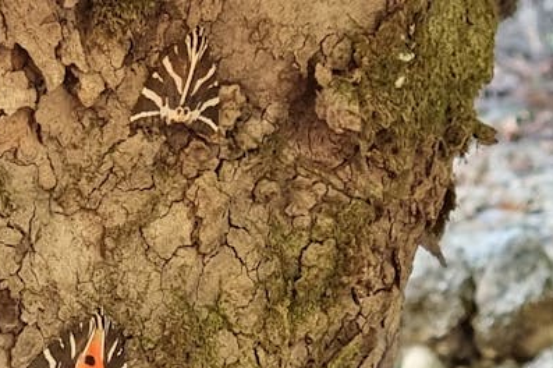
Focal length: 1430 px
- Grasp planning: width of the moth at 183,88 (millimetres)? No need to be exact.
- about 35 mm
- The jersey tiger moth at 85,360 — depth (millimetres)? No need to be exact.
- about 498 mm
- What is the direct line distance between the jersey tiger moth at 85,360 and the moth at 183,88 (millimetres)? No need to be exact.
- about 100 mm
